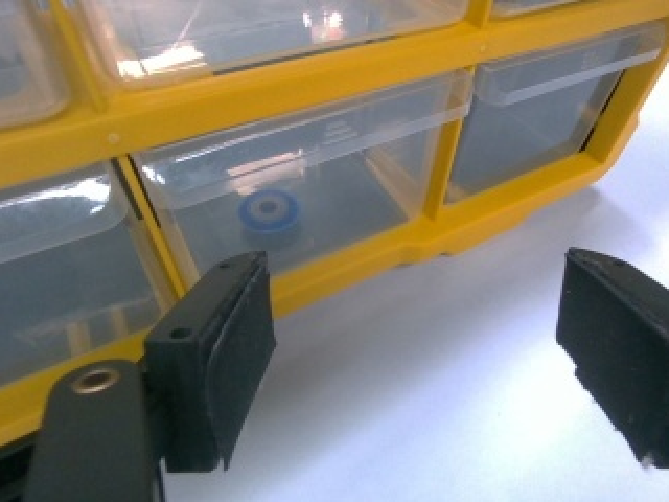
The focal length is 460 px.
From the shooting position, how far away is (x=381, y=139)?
0.506ft

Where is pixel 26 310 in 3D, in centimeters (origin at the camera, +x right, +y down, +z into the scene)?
(-10.0, 1.9, 15.6)

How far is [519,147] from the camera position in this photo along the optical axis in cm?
23.0

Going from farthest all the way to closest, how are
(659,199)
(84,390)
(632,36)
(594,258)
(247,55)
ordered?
(659,199)
(632,36)
(247,55)
(594,258)
(84,390)

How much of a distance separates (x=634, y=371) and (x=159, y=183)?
11.9cm

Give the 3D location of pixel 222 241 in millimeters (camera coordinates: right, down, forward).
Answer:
(-41, -4, 173)

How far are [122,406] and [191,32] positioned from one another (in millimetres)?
96

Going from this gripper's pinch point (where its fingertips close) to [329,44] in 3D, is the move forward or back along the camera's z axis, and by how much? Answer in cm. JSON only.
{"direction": "forward", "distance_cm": 2.4}

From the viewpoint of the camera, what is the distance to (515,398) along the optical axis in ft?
0.627

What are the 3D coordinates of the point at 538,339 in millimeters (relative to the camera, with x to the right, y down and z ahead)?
(98, 43, 210)

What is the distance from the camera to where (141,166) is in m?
0.125

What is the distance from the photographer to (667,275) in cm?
23.6

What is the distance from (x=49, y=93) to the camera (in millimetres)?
108

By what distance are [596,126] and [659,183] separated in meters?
0.078

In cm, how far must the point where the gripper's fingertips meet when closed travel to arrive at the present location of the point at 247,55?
7.7

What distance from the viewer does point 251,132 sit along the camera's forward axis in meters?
0.136

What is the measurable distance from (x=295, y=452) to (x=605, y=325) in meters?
0.133

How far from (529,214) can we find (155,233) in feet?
0.689

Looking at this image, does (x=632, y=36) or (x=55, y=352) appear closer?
(x=55, y=352)

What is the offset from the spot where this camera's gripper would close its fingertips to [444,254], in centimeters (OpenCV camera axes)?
(4.0, -0.6, 12.9)

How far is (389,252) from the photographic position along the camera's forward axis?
0.215 meters

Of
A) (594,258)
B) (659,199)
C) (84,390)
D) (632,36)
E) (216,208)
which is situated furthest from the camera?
(659,199)

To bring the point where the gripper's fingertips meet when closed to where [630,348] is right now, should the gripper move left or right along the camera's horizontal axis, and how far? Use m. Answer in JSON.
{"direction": "right", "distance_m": 0.032}

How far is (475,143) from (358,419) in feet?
0.439

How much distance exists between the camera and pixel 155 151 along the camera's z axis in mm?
126

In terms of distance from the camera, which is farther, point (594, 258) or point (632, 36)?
point (632, 36)
